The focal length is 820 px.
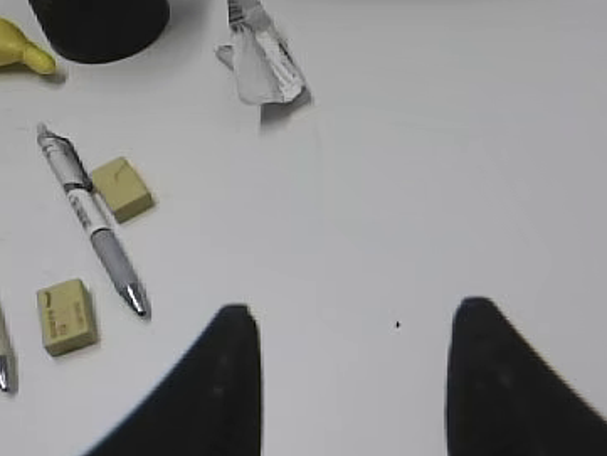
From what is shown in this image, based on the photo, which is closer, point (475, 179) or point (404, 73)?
point (475, 179)

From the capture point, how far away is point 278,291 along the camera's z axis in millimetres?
385

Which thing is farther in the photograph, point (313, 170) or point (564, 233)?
point (313, 170)

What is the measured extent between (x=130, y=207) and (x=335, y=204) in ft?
0.335

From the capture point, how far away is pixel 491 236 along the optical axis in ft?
1.264

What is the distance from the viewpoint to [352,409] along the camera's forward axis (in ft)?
1.136

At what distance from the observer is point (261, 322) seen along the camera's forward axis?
0.377 meters

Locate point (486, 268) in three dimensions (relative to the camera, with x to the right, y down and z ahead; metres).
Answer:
(0.084, 0.019, 0.376)

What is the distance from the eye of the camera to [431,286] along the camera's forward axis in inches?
14.74

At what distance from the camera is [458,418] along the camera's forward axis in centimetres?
11.1

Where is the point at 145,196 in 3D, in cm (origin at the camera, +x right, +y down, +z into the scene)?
(-7.8, -1.6, 41.9)

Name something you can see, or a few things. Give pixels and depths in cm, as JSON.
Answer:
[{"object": "pens", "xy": [89, 219], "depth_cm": 42.2}]

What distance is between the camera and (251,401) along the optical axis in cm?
10.7

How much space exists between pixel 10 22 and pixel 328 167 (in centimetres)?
21.8

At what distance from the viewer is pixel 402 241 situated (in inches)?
15.40

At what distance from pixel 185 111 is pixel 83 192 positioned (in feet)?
0.238

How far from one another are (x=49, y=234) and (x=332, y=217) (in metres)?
0.141

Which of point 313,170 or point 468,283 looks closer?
point 468,283
